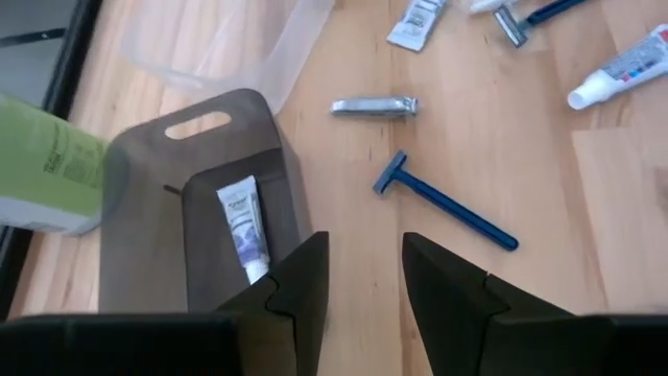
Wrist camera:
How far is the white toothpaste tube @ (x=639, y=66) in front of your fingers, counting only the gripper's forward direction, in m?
Roughly 0.178 metres
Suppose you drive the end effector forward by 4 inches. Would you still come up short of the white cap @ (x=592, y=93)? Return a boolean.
True
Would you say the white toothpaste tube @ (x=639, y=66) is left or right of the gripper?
Right
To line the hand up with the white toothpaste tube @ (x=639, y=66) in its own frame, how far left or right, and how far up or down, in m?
Right: 0.220 metres; up: 0.058 metres
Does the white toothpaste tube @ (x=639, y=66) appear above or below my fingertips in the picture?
Above
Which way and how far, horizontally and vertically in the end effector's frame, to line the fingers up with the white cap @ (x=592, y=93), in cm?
Right: 18.4 centimetres; up: 3.8 centimetres
